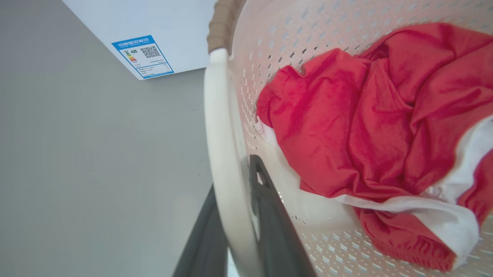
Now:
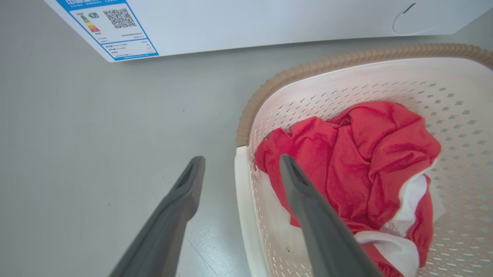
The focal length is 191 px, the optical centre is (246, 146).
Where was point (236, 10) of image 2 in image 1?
out of view
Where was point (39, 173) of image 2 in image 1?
[42, 141]
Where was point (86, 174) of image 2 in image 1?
[83, 140]
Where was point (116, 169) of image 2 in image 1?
[109, 134]
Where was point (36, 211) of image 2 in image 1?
[43, 173]
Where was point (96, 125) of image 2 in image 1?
[89, 98]
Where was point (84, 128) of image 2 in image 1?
[78, 101]
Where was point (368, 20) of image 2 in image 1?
out of view
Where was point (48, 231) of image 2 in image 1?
[55, 189]
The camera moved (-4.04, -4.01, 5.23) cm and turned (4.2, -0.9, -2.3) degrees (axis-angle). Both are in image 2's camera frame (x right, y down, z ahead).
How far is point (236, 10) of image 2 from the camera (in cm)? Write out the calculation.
In image 1: out of view, so can't triangulate
Depth ≈ 23.3 cm
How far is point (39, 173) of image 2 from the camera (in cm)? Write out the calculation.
In image 1: (42, 141)
Lens distortion: too large to triangulate
Depth ≈ 27.1 cm
